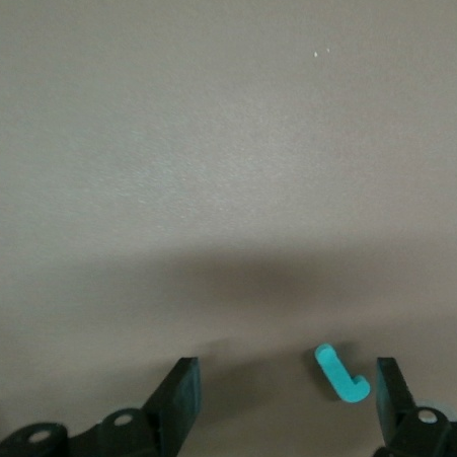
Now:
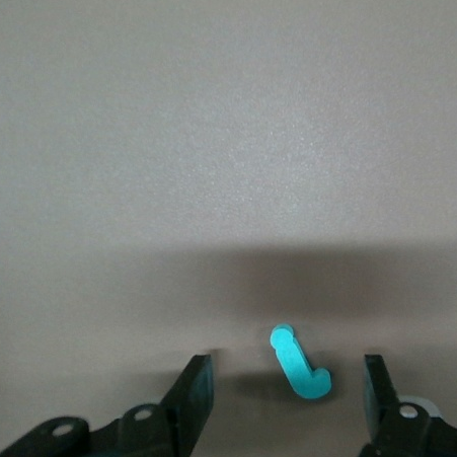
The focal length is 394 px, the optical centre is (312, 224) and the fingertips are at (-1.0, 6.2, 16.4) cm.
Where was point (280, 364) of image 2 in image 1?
[324, 375]
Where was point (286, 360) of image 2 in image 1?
[330, 371]
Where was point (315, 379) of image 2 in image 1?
[356, 386]
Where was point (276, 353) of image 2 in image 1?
[320, 365]
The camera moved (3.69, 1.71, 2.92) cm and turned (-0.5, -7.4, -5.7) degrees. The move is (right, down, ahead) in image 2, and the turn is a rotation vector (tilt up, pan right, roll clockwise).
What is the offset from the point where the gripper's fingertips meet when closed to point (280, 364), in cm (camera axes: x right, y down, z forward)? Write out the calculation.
In image 1: (324, 375)
Lens distortion: small
Corrected for the turn = (324, 375) rotated by (0.5, 7.4, 5.7) degrees = (360, 376)
Shift in x = 360 - 280 = 80 px
Pixels from centre = 360 - 312 = 48 px
Depth = (focal length * move right - pixels from centre * move ahead) / shift = (394 * 3.69 - 48 * 2.92) / 80 = (1453.86 - 140.16) / 80 = 1313.7 / 80 = 16.4 cm
Right of the camera = (x - centre x) * depth / focal length = (280 - 312) * 16.4 / 394 = -1.3 cm
Down from the camera = (y - centre y) * depth / focal length = (364 - 224) * 16.4 / 394 = 5.8 cm
Offset = (right, down, depth) - fingertips = (-1.3, 5.8, 16.4) - (-1.0, 6.2, 16.4) = (-0.3, -0.4, 0.0) cm
Between the fingers? yes
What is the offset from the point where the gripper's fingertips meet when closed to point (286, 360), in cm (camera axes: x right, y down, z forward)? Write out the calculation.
In image 1: (330, 371)
Lens distortion: small
Corrected for the turn = (330, 371) rotated by (0.5, 7.4, 5.7) degrees = (367, 372)
Shift in x = 367 - 286 = 81 px
Pixels from centre = 367 - 312 = 55 px
Depth = (focal length * move right - pixels from centre * move ahead) / shift = (394 * 3.69 - 55 * 2.92) / 81 = (1453.86 - 160.6) / 81 = 1293.26 / 81 = 16.0 cm
Right of the camera = (x - centre x) * depth / focal length = (286 - 312) * 16.0 / 394 = -1.1 cm
Down from the camera = (y - centre y) * depth / focal length = (360 - 224) * 16.0 / 394 = 5.5 cm
Offset = (right, down, depth) - fingertips = (-1.1, 5.5, 16.0) - (-1.0, 6.2, 16.4) = (-0.1, -0.7, -0.4) cm
Between the fingers? yes
